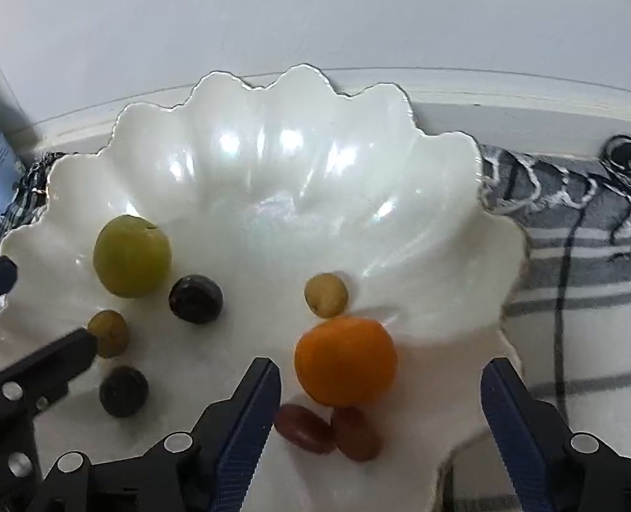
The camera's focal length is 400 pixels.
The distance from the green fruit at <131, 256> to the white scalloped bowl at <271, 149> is 112 millimetres.
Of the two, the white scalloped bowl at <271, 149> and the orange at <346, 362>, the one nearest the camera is the orange.
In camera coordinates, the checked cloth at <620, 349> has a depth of 175 millimetres.
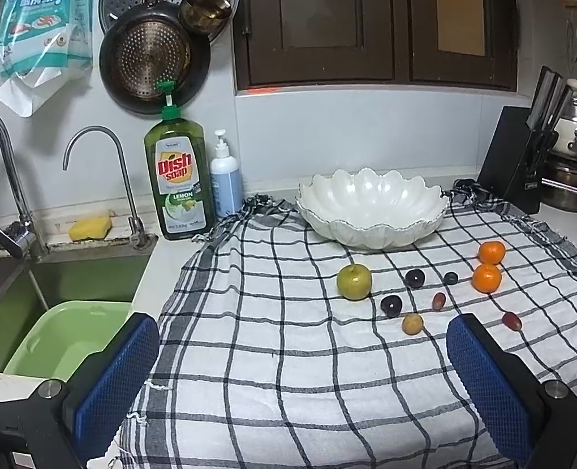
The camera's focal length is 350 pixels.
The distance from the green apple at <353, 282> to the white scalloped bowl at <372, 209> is 296 millimetres.
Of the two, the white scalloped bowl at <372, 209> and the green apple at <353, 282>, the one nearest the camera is the green apple.
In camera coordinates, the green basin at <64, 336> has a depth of 639 millimetres.
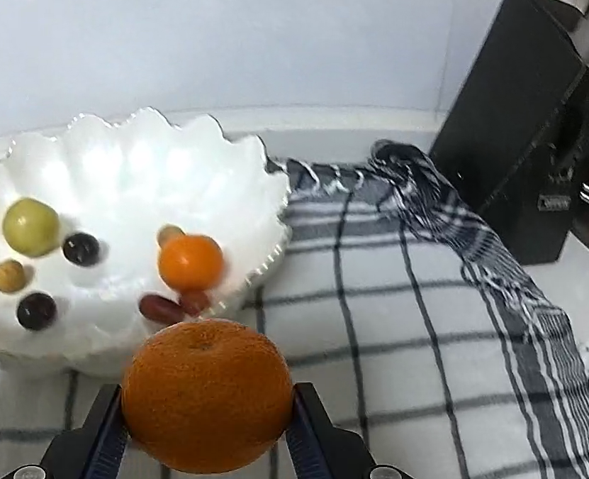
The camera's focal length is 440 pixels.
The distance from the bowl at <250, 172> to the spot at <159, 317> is 138 millimetres.
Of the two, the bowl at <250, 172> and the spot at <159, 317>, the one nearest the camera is the spot at <159, 317>.
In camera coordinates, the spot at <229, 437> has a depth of 95 millimetres.
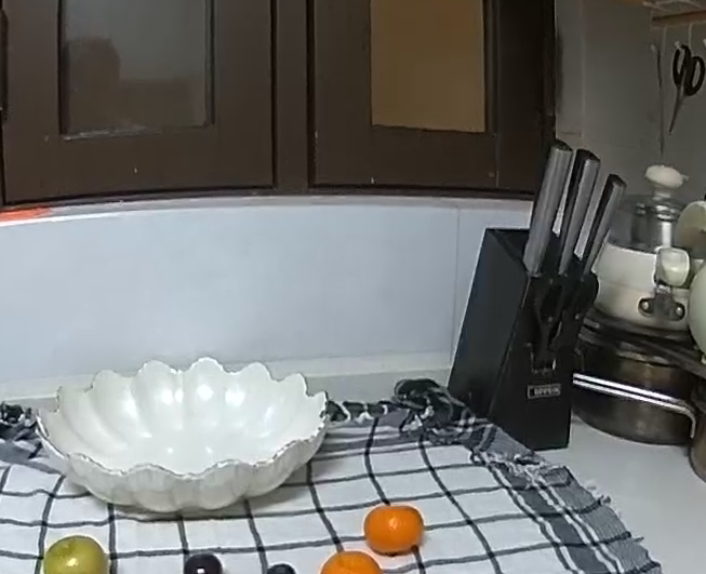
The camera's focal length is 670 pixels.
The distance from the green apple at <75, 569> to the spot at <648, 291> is 648 millimetres.
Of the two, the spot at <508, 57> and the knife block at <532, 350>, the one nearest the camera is the knife block at <532, 350>.
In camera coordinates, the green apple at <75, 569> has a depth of 398 millimetres.
